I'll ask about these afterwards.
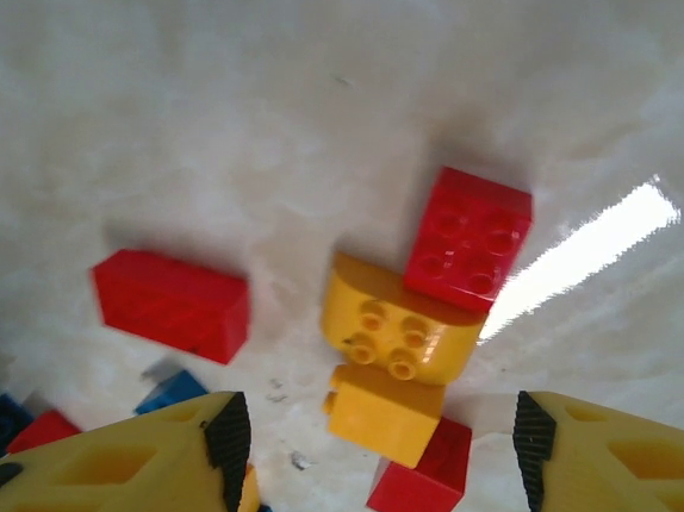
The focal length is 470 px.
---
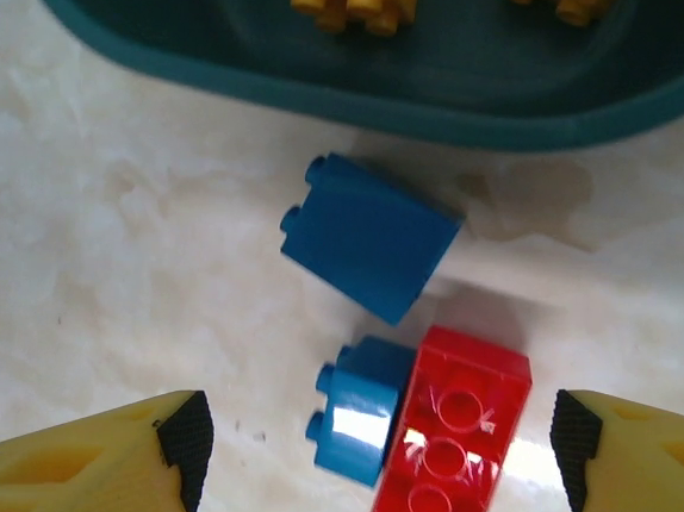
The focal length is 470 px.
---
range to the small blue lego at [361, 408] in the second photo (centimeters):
12.9
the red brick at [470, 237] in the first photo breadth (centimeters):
3.1
